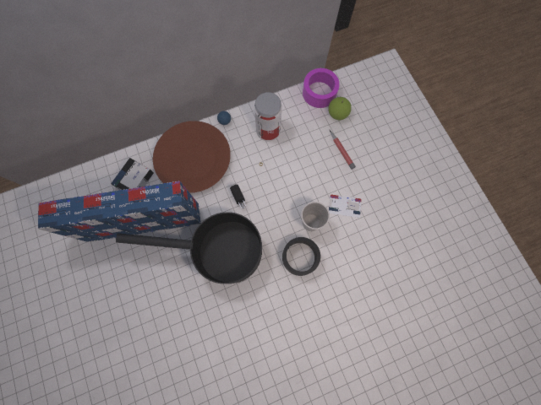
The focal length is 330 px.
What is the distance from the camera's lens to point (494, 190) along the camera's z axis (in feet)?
5.76

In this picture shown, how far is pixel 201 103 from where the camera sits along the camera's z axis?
1476mm

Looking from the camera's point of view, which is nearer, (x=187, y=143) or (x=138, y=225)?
(x=138, y=225)

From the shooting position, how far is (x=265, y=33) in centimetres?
123.4

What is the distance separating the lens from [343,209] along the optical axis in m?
0.89

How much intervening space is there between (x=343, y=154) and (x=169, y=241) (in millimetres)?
520

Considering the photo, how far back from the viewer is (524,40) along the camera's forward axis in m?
2.01

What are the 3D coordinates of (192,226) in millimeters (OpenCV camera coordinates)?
(-210, 65, 879)

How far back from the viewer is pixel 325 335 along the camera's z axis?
2.650 feet

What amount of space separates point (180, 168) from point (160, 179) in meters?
0.06

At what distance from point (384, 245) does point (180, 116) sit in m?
1.08

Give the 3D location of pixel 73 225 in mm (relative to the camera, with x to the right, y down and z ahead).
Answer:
(-421, 50, 701)

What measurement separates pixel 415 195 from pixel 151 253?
73.0 cm

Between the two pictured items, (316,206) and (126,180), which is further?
(126,180)

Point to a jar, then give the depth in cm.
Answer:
[268, 116], 80.7 cm

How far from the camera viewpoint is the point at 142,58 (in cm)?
111.4

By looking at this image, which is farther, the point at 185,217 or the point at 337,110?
the point at 337,110

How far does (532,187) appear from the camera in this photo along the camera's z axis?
176.0 cm

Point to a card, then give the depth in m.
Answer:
[345, 206], 0.893 m

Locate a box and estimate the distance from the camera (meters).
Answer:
[120,213], 0.689 meters
